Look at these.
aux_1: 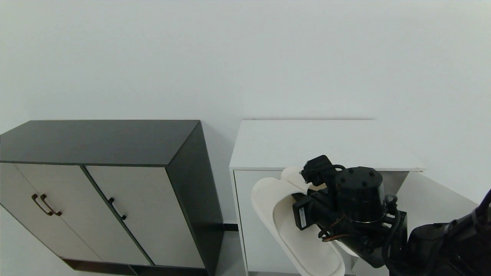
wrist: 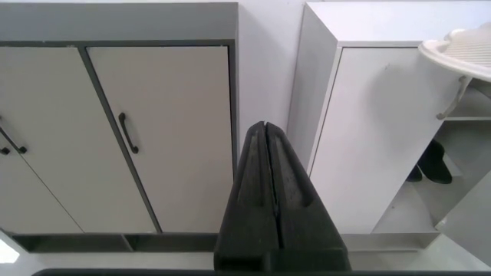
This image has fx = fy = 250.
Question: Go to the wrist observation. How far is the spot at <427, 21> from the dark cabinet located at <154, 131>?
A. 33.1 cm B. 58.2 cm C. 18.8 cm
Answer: B

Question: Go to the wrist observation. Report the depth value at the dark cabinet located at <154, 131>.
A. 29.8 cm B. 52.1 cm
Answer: B

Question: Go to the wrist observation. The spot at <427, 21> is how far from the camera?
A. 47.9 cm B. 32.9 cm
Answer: A

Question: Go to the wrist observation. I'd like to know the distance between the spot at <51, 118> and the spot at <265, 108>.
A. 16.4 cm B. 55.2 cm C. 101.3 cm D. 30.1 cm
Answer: B

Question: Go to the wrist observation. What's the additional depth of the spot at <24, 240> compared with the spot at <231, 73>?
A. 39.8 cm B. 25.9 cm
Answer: A

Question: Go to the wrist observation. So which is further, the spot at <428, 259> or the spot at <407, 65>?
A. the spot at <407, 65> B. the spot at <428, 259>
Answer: B

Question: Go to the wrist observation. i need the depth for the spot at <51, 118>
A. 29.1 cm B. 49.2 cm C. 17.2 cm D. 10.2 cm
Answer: B

